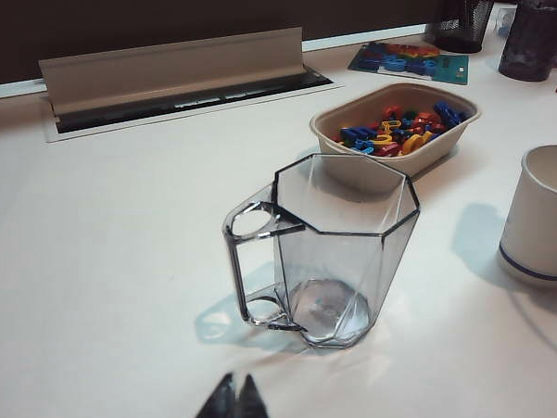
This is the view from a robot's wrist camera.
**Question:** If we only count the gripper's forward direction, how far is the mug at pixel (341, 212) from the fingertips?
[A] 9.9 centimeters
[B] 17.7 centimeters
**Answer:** B

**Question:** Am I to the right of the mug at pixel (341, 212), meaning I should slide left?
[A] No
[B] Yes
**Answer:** A

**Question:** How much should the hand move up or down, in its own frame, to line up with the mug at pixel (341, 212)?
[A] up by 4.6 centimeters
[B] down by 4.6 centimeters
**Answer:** B

